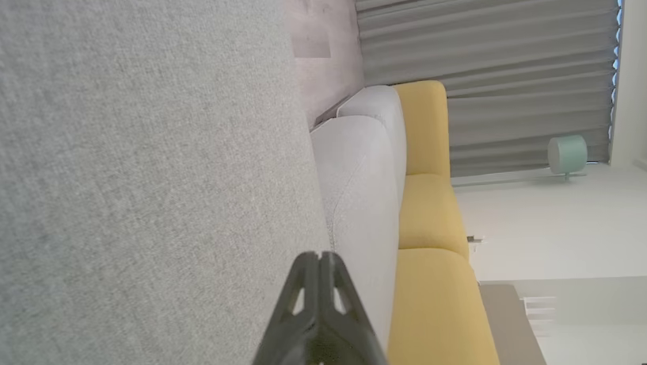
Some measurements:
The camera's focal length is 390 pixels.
the spot at pixel [454, 316] depth from viewpoint (m) ... 1.23
the spot at pixel [546, 316] ↔ the spot at pixel [633, 212] distance (m) ... 1.10
the spot at pixel [546, 316] distance from viewpoint (m) ... 1.88
